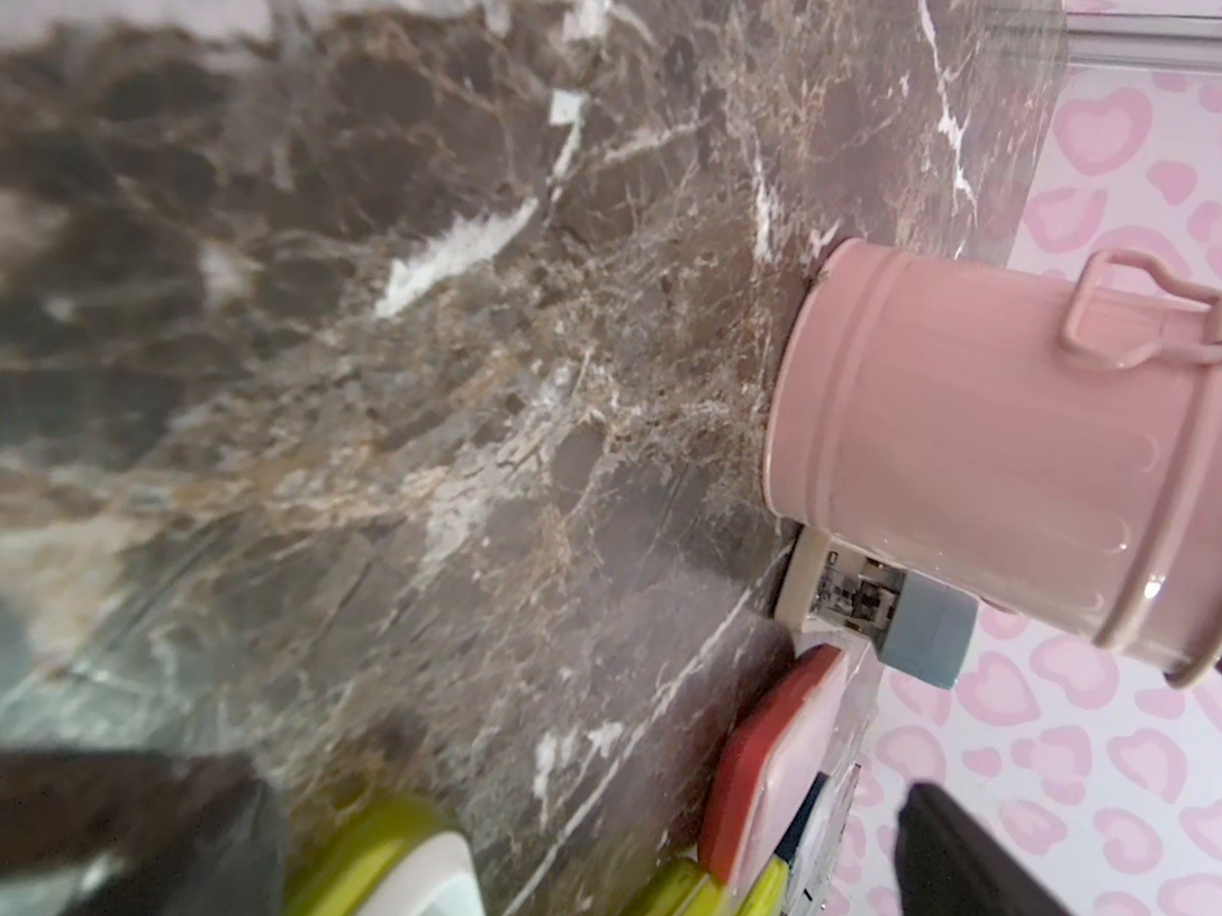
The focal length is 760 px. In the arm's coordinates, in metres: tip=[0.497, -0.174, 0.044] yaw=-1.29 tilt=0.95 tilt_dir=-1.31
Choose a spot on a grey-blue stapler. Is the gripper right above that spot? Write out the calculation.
Grey-blue stapler: at (921, 629)
Going straight down, the gripper lands at: (397, 689)
Offset right in the picture ≈ 0.183 m
Offset up in the picture ≈ -0.106 m (as if seen from straight overhead; perspective puts the point's pixel above the landing spot)
Picture right, in the arm's axes = (cos(yaw), sin(yaw)) = (cos(-1.29), sin(-1.29)) = (0.277, -0.961)
Picture up, in the arm's axes = (-sin(yaw), cos(yaw)) = (0.961, 0.277)
Move = offset right × picture right + offset up × picture up = 0.183 × (0.277, -0.961) + (-0.106) × (0.961, 0.277) = (-0.051, -0.205) m
Goal = tip + move = (0.497, -0.174) + (-0.051, -0.205) = (0.446, -0.379) m
Distance to move = √((-0.051)² + (-0.205)²) = 0.211 m
Lined up (within 0.02 m)? 0.211 ≥ 0.02, so no
